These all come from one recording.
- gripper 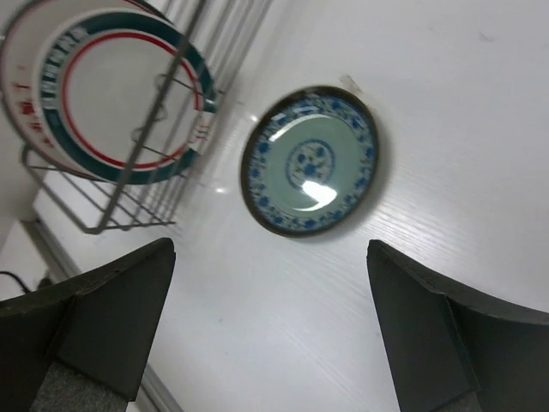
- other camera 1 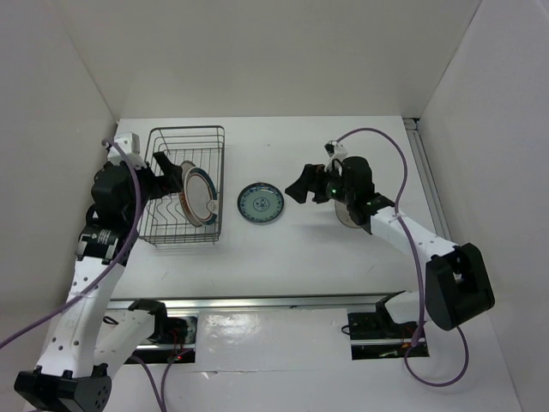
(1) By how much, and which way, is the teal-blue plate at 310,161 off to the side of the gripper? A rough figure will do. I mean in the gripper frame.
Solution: Right 3 centimetres
